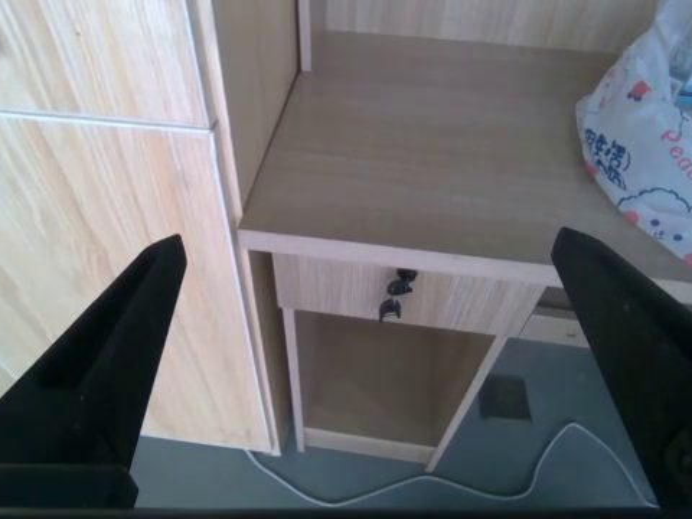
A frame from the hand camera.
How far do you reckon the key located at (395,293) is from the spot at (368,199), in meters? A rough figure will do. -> I'd say 0.10 meters.
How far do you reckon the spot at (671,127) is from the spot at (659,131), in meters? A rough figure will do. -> I'd say 0.01 meters.
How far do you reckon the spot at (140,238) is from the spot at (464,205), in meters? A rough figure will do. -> I'd say 0.35 meters.
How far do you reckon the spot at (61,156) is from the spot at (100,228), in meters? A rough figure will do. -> I'd say 0.09 meters.
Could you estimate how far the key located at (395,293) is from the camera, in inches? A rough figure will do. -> About 20 inches from the camera.
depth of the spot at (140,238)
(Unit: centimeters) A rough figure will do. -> 51 centimeters.
